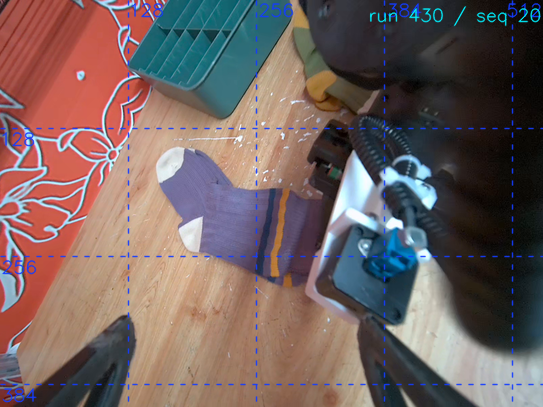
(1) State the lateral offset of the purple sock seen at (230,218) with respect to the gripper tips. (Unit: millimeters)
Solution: 14 millimeters to the left
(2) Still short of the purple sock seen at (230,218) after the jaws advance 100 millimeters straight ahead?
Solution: Yes
